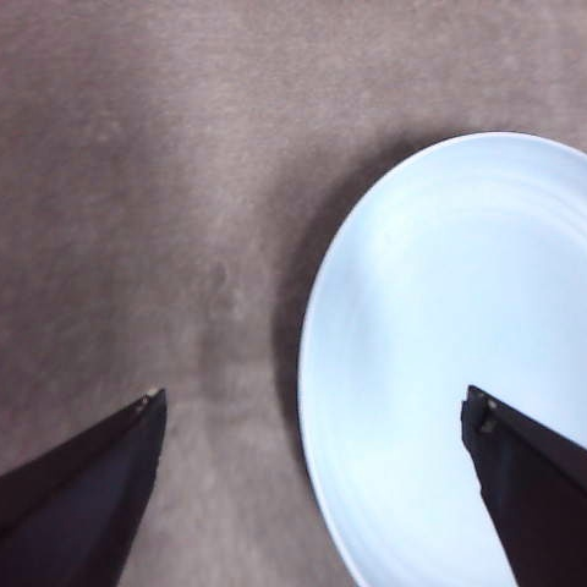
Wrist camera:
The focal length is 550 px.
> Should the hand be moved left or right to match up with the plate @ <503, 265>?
right
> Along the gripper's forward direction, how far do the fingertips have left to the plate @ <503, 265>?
about 115 mm
